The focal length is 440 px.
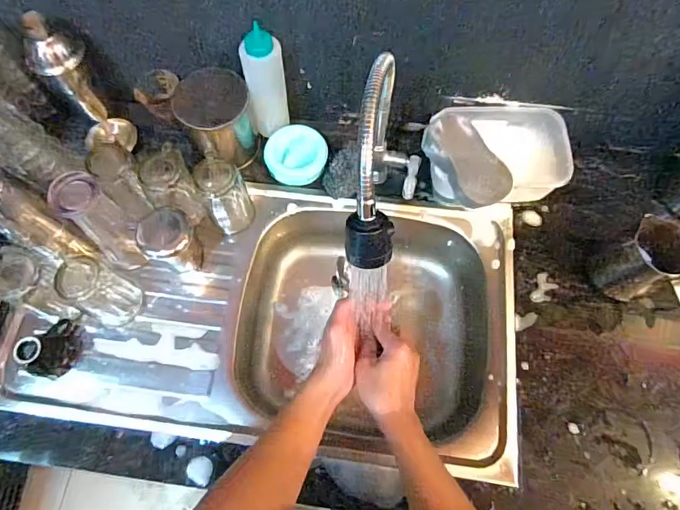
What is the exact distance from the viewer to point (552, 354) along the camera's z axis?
64.3cm

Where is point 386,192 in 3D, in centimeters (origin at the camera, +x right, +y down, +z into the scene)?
(7.6, -10.5, 73.3)

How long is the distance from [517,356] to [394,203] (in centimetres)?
29.9

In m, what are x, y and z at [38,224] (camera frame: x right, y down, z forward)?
(-0.422, -0.043, 0.596)

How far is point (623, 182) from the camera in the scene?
0.733 metres

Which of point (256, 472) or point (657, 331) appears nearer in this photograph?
point (256, 472)

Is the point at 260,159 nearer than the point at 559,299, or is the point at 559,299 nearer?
the point at 559,299

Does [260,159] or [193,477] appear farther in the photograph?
[260,159]

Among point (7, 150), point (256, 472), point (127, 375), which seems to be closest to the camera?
point (256, 472)

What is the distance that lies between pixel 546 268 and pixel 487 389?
0.771 ft

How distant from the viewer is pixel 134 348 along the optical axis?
2.068 ft

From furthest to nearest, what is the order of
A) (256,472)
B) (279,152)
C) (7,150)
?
(279,152), (7,150), (256,472)

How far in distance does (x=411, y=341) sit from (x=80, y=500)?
121.6cm

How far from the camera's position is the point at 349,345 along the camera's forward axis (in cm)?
50.8

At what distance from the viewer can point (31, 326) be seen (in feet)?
2.112

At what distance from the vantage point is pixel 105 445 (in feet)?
1.939

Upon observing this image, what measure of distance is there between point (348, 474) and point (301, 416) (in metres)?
0.162

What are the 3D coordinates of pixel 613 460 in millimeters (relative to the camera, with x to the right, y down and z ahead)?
(361, 271, 591)

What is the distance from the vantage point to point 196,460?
0.584 m

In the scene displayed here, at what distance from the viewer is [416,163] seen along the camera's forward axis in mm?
686

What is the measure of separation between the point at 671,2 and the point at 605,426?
0.572m

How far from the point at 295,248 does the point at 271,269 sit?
0.186ft

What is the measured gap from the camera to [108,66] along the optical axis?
69.4 cm
